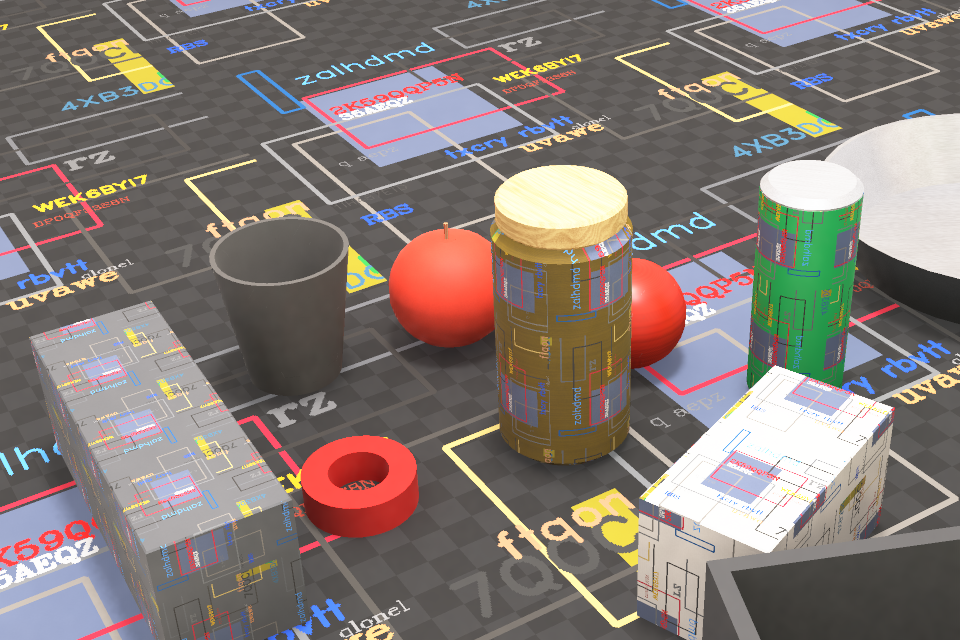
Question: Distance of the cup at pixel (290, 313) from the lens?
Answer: 787 mm.

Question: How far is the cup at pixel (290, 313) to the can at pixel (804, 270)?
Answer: 279 mm.

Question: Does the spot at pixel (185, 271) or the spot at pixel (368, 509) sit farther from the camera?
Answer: The spot at pixel (185, 271).

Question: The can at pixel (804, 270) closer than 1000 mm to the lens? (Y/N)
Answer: Y.

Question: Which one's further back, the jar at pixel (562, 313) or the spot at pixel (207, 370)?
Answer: The spot at pixel (207, 370).

